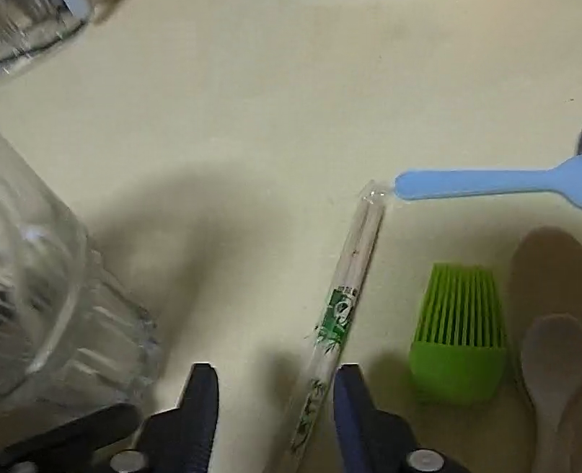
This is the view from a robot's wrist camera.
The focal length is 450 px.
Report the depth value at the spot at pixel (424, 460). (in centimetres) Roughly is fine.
8 cm
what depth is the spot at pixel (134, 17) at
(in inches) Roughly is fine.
15 in
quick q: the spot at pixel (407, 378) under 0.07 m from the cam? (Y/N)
N
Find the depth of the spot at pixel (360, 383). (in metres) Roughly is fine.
0.11 m
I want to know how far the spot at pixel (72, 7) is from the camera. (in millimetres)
364 mm
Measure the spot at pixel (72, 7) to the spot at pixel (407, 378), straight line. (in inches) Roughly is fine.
17 in
